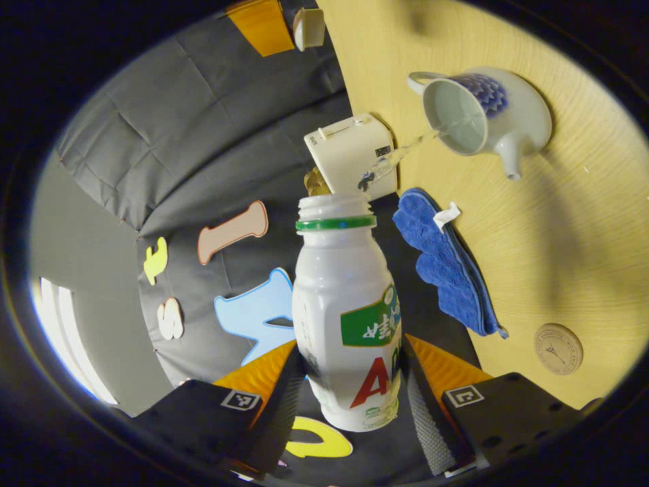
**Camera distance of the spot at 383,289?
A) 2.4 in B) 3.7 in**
B

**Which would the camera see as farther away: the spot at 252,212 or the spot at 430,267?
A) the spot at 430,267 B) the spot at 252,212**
B

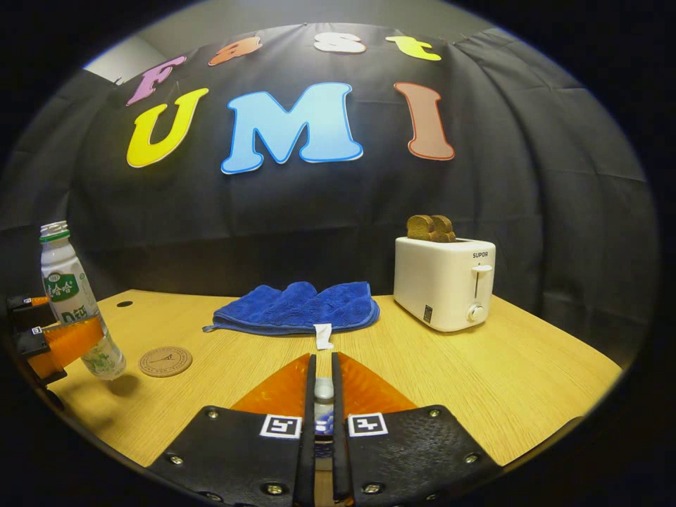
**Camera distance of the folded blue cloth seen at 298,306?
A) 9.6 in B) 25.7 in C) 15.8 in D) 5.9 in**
C

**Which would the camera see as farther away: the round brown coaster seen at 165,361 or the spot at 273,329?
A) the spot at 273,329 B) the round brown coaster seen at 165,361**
A

